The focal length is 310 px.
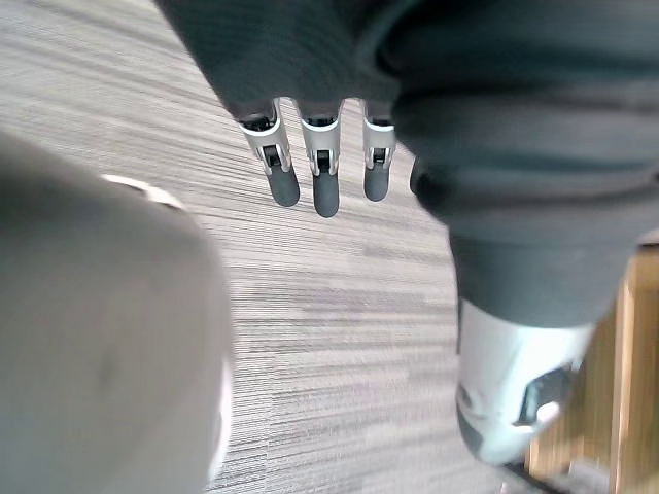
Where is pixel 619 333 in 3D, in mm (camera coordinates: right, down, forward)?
(542, 148, 593)

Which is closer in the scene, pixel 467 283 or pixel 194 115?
pixel 467 283

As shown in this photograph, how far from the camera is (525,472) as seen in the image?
0.730m

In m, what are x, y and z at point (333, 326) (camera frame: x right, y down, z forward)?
(-0.009, 0.138, 0.612)

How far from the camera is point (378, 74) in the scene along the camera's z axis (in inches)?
2.50

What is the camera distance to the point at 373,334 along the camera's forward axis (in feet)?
2.146

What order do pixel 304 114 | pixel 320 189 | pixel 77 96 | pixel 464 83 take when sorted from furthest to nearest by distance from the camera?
1. pixel 77 96
2. pixel 320 189
3. pixel 304 114
4. pixel 464 83

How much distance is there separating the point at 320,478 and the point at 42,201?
2.060 ft

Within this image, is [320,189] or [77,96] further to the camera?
[77,96]

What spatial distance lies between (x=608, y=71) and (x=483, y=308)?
44 millimetres

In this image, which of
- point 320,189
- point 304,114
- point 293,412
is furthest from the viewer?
point 293,412

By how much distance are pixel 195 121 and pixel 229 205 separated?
0.458ft

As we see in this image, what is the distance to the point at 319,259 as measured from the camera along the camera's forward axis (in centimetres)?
60.1

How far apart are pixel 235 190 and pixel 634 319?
2.556ft

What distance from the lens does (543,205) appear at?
0.169ft

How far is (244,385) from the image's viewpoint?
0.532 metres

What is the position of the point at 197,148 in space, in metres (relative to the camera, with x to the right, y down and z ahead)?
(-0.226, -0.174, 0.499)

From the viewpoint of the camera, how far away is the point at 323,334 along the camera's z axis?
60.2cm

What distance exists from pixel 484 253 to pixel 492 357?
0.023 metres

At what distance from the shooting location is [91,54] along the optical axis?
43.9 centimetres

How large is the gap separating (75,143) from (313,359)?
1.648 ft

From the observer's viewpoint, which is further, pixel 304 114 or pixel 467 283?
pixel 304 114

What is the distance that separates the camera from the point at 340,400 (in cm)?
61.6
